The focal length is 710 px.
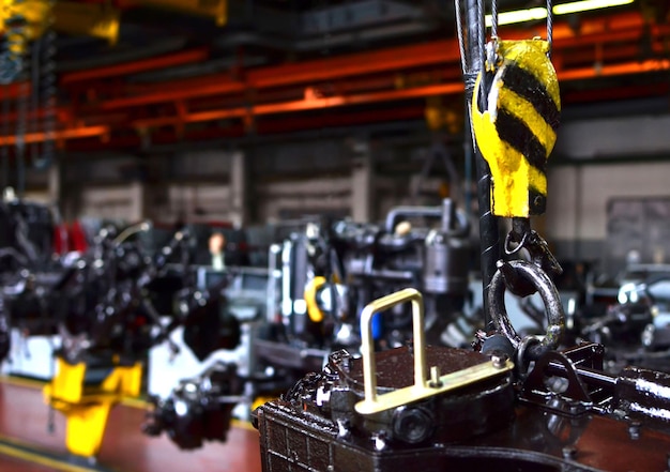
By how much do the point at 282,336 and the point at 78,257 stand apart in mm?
1997

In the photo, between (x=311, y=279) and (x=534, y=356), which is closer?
(x=534, y=356)

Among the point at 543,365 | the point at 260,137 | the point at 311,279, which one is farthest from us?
the point at 260,137

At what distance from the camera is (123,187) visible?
1585 cm

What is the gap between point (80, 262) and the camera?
509 centimetres

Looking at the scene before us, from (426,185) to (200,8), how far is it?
223 inches

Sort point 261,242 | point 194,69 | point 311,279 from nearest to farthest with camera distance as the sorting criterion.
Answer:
1. point 311,279
2. point 261,242
3. point 194,69

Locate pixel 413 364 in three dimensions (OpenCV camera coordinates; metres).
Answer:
(0.13, 0.21, 1.19)

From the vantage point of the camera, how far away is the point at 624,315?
357 centimetres

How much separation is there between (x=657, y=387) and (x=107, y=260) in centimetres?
428

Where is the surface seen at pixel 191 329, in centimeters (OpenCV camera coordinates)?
(-88, 57, 436)

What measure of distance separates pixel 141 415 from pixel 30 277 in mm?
1635

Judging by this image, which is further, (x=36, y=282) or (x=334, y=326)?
(x=36, y=282)

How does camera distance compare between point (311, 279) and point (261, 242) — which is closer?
point (311, 279)

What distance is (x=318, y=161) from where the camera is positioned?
11.9m

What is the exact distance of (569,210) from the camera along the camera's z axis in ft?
34.3

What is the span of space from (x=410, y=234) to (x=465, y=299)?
1.46 ft

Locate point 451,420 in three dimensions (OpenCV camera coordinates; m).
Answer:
(0.17, 0.27, 1.06)

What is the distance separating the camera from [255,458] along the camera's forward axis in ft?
16.3

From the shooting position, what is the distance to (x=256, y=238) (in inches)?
305

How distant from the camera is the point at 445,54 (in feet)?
20.6

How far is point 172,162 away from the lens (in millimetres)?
14898

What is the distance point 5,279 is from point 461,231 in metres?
3.81
